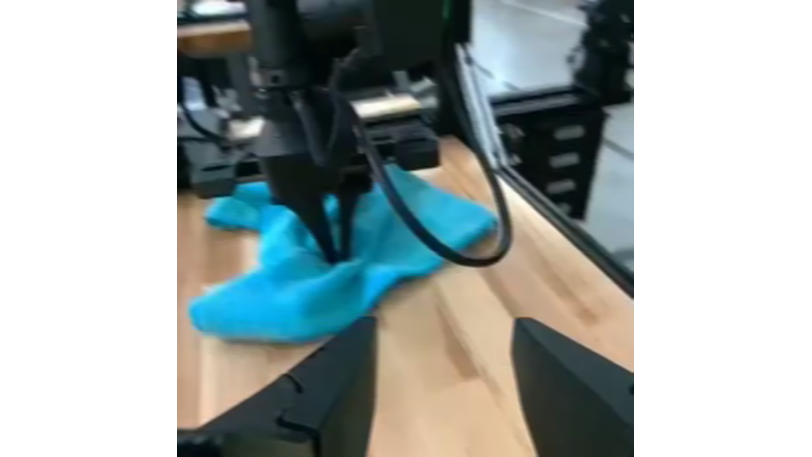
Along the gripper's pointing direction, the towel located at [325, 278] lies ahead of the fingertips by 0.24 m.
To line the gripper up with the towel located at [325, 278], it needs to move 0.08 m to the left.
